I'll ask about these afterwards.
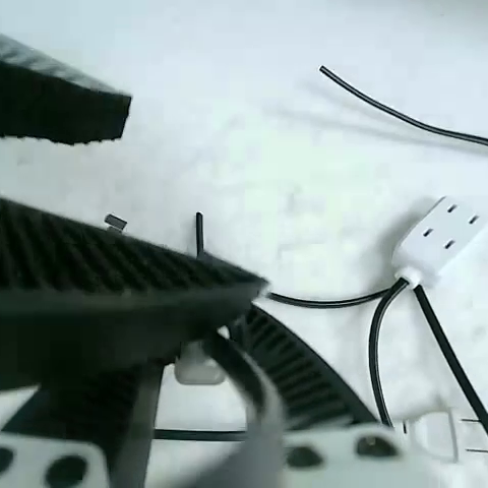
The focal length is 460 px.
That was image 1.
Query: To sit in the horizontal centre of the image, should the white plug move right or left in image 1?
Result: left
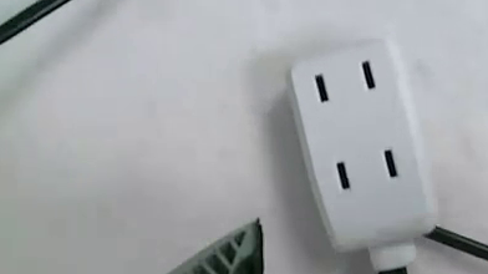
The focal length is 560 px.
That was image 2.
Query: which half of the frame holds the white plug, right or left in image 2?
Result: right
